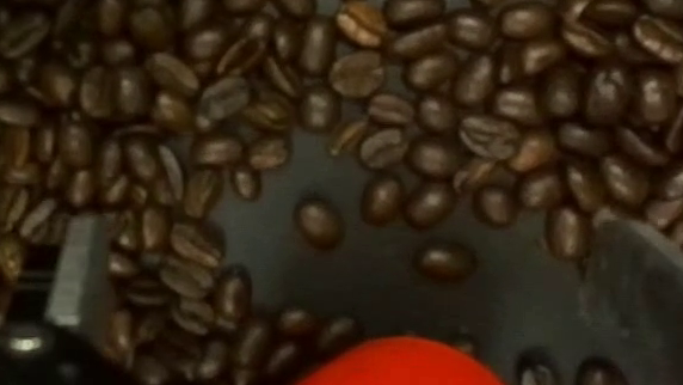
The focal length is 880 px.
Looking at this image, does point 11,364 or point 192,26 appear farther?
point 192,26

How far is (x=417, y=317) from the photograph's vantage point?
200 millimetres

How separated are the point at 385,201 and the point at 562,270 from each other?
0.136ft

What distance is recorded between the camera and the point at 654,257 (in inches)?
6.01

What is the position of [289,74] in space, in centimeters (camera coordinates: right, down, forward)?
(-1.1, -2.5, 18.4)

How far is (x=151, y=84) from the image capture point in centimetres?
17.9

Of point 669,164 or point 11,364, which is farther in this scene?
point 669,164

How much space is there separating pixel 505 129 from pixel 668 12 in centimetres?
3.8

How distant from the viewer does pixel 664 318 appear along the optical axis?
0.15 m

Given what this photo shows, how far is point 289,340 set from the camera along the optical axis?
0.20 meters

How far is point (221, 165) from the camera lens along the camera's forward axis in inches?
7.38

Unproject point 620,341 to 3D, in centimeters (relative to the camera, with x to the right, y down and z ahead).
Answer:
(4.6, 2.5, 16.3)

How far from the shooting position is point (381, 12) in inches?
7.31

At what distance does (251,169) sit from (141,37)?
3.7cm

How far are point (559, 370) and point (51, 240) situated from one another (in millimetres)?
115

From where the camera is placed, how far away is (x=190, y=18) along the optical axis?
0.18 metres

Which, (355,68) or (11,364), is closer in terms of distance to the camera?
(11,364)

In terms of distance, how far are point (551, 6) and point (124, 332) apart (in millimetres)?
114

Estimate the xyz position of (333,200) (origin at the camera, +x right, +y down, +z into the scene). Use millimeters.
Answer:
(-2, 2, 193)

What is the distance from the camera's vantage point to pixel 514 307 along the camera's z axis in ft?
0.66

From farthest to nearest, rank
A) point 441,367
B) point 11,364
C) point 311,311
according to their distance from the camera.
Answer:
1. point 311,311
2. point 441,367
3. point 11,364

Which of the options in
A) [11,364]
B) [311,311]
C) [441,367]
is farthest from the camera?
[311,311]
